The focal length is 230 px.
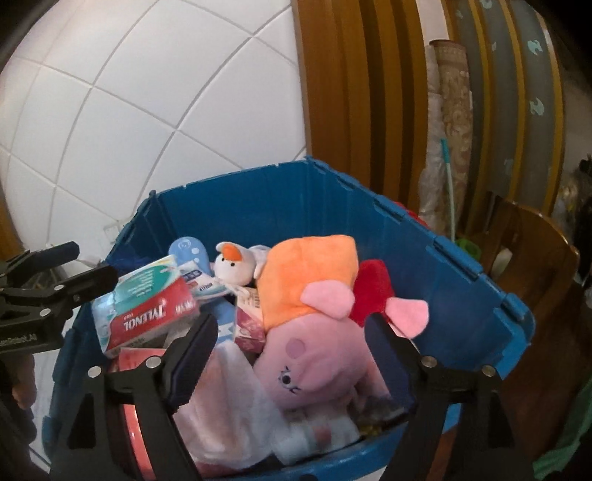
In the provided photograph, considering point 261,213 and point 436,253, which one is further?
point 261,213

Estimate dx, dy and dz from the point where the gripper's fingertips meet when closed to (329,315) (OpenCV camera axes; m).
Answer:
(0.032, 0.019, 0.062)

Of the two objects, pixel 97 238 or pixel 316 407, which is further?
pixel 97 238

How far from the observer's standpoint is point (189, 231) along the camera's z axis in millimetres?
539

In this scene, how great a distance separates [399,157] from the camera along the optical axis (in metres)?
0.71

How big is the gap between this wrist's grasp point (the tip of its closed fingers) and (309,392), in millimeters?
78

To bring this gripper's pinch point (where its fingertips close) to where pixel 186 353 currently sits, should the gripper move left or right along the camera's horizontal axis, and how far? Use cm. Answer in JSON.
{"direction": "left", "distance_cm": 4.0}

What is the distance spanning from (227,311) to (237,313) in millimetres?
29

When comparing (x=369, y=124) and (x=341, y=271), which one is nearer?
(x=341, y=271)

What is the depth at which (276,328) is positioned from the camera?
8.05 inches

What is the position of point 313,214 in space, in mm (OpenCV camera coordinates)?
(52, -88, 542)

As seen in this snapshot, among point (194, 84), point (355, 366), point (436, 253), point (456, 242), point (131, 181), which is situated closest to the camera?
point (355, 366)

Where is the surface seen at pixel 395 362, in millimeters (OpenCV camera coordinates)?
(39, 42, 73)

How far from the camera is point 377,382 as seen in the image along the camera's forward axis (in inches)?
6.41

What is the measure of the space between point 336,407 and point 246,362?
0.09m

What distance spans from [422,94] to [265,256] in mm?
833

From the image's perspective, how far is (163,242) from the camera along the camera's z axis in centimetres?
43.5

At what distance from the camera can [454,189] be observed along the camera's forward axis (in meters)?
0.83

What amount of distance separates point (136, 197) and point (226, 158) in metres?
0.36

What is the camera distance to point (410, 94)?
1.923 feet

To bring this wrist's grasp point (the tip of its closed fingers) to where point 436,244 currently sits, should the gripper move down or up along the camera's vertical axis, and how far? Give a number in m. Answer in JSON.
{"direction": "up", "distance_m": 0.043}

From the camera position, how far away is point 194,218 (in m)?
0.53

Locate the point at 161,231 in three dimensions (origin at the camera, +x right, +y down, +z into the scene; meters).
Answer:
(-0.283, -0.043, 0.440)

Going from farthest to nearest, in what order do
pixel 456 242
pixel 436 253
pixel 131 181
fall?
pixel 456 242 → pixel 131 181 → pixel 436 253

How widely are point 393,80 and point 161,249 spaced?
84.0 centimetres

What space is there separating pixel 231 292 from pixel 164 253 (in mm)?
267

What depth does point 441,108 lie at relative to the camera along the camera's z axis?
0.66 meters
